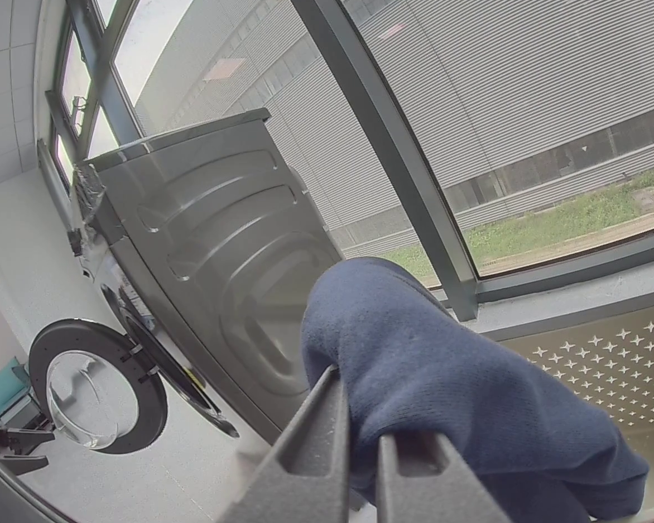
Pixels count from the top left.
how far the spot at pixel [198, 175] from the spot at pixel [615, 138]
I need it in inches. Reply in plain English.
Answer:
I get 39.9 inches.
how far the spot at pixel [445, 191] from the spot at pixel [190, 177]
I need it in inches. Reply in plain English.
Answer:
I get 29.4 inches.
how far the spot at pixel [412, 175] from the spot at pixel [364, 138]
I need it in inches. Reply in plain English.
Answer:
I get 9.8 inches.
Is the spot at pixel [198, 175] nearer than 11 inches to the camera or not?
Answer:
No
Estimate depth: the spot at pixel [615, 138]. I need it in inches. Reply in plain English.
Answer:
20.0 inches or so.
How much distance separates the camera from the spot at pixel [445, 191] in inches? Reply in plain English.
Answer:
Its depth is about 34.0 inches.
Which one is farther, camera-wise: the spot at pixel [364, 138] or the spot at pixel [190, 177]? Reply in plain English.
Answer:
I think the spot at pixel [364, 138].
